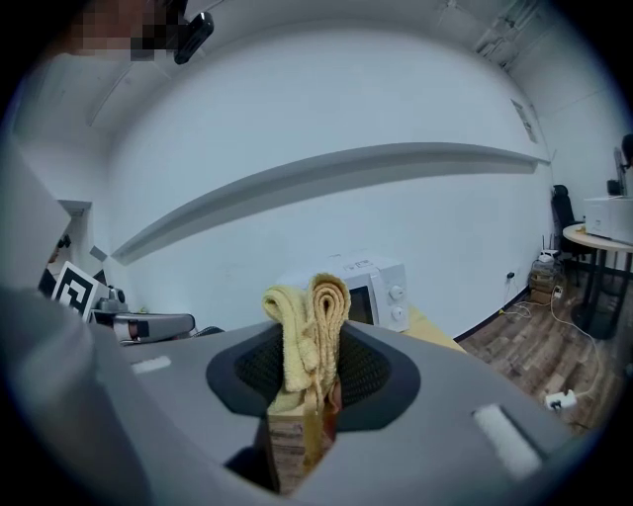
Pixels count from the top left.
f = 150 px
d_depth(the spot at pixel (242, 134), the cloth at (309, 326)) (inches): 21.8
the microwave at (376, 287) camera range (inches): 15.8
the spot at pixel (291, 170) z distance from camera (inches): 29.1
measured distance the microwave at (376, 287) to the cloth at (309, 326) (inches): 14.7
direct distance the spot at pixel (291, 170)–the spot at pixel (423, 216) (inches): 32.3
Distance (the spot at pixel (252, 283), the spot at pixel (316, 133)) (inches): 35.8
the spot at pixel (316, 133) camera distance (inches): 24.4
